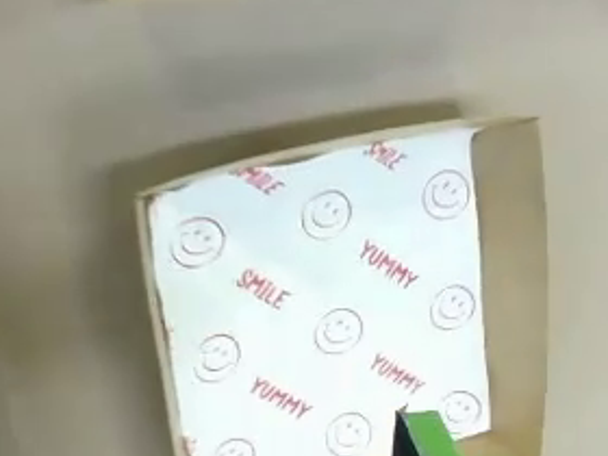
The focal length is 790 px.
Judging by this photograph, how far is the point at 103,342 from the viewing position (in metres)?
0.25

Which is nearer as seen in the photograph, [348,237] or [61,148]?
[61,148]

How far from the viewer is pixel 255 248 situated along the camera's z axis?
0.26 meters

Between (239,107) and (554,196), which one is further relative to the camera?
(554,196)

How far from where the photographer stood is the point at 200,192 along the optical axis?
0.25 m

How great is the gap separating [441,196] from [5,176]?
148mm

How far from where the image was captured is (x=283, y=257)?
10.40 inches

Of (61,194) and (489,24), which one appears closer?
(61,194)

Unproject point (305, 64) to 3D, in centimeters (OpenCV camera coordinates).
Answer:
(0.1, -5.3, 24.9)

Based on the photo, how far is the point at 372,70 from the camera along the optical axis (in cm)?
25.6

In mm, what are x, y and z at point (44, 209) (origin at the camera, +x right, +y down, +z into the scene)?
(-81, -6, 237)

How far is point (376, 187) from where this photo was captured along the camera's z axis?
0.877 feet

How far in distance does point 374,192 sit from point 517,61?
7.1cm

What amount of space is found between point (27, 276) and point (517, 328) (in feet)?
0.57

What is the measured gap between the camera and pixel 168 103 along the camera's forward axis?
240 millimetres

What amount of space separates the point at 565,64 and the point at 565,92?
0.034 feet

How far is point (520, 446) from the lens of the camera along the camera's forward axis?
293 mm

